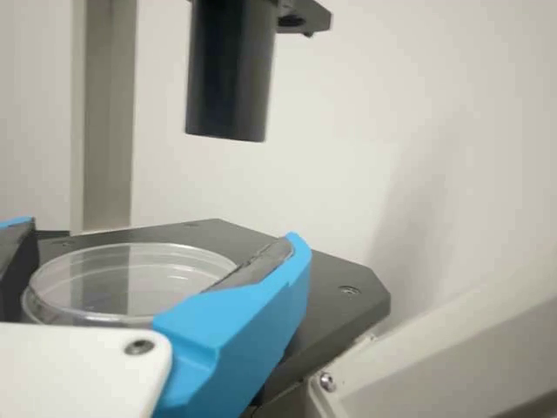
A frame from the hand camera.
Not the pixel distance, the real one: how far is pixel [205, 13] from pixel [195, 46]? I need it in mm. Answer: 15 millimeters.
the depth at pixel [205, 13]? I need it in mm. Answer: 169 millimeters.
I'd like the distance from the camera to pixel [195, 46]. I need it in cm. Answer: 17.4 centimeters.
